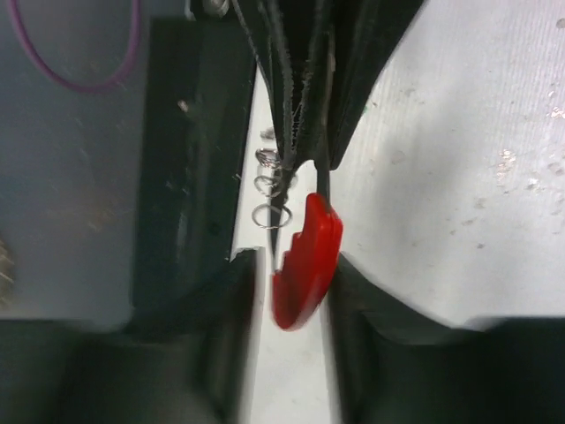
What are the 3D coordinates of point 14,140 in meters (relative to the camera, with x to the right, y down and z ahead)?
(-0.375, -0.100, 0.546)

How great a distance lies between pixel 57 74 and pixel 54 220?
0.621ft

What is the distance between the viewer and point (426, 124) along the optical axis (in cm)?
30.0

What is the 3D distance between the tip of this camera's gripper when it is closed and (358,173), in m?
0.198

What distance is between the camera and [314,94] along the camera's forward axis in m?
0.107

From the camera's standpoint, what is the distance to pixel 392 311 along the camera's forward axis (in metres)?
0.083

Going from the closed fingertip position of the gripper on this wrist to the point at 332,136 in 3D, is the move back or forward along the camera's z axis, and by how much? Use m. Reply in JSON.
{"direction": "back", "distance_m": 0.030}

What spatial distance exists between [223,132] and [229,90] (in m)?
0.041

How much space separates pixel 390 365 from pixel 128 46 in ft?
1.513

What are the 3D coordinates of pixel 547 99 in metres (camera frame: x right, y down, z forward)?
(0.188, -0.080, 0.262)

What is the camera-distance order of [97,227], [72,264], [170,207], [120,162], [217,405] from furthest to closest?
[72,264], [97,227], [120,162], [170,207], [217,405]

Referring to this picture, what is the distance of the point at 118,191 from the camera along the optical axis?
0.462 metres

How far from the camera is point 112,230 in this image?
0.475 m

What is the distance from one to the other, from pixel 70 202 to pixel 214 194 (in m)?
0.231

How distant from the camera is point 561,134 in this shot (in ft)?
0.853

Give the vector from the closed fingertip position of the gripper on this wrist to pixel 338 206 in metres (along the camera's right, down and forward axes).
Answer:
(0.048, -0.023, 0.192)

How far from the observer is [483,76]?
27.9cm

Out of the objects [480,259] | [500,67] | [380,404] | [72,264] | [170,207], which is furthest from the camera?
[72,264]

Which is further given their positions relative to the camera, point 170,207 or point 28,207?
point 28,207

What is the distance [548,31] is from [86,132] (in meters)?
0.479

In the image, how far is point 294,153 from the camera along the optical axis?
0.122m

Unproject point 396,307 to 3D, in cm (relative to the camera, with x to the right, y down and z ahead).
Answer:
(2.6, 2.2, 8.7)

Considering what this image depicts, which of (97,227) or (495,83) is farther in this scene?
(97,227)

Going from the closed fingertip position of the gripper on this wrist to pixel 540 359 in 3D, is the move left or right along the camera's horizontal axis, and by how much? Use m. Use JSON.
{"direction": "right", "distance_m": 0.019}

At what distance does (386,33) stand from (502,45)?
234 mm

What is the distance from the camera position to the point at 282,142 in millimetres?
122

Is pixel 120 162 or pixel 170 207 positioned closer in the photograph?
pixel 170 207
